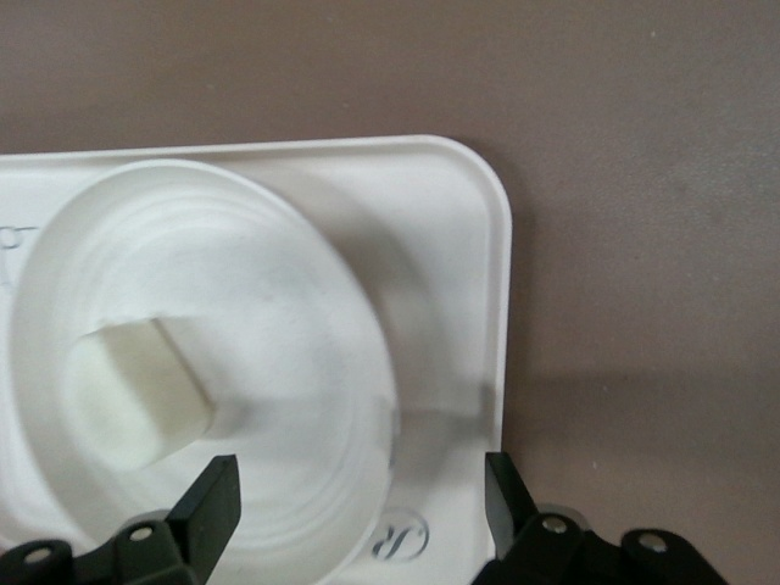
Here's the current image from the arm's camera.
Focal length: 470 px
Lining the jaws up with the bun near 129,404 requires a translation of 9.7 cm left and 1.1 cm up.
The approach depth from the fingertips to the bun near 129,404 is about 3.2 cm.
